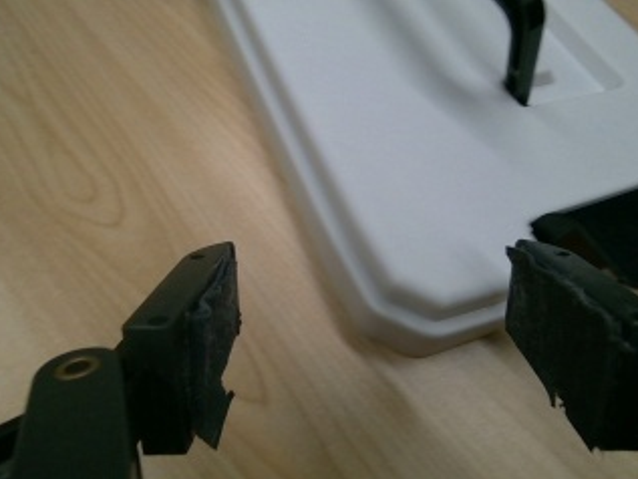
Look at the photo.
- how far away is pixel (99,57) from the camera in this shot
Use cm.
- 19.0 cm
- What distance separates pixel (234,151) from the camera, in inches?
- 6.9 in
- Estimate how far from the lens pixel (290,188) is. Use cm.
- 16.5 cm
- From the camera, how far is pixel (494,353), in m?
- 0.147 m
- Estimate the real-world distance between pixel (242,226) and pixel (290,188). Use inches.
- 0.9 in
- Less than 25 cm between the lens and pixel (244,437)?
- yes
